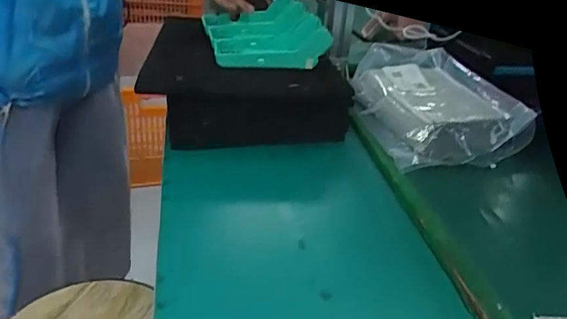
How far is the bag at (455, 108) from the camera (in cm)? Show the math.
Endpoints: (358, 114), (537, 114)
Physical size ≈ 27.3 cm
Size in pixels = 537 − 358 = 179 px
Focal length ≈ 480 px
Depth = focal length × physical size / size in pixels = 480 × 27.3 / 179 = 73.2 cm
